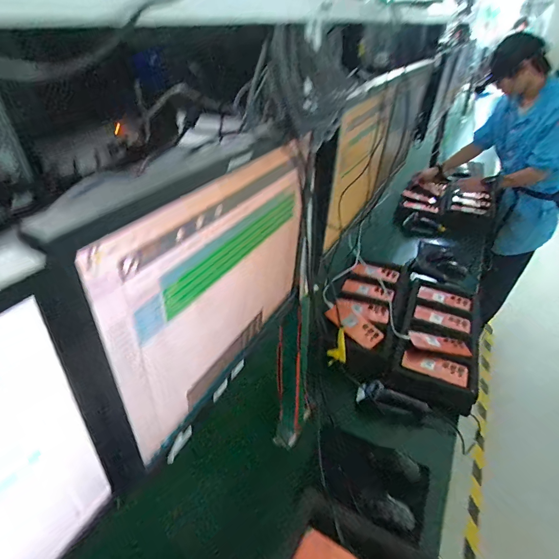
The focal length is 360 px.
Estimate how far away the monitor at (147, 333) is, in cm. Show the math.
Opposite edges: (36, 300), (302, 196)
True size ≈ 33.1 cm
Apparent size = √((302 - 36)² + (300 - 196)²) = 286 px
Distance from the camera = focal length × true size / apparent size = 360 × 33.1 / 286 = 41.7 cm
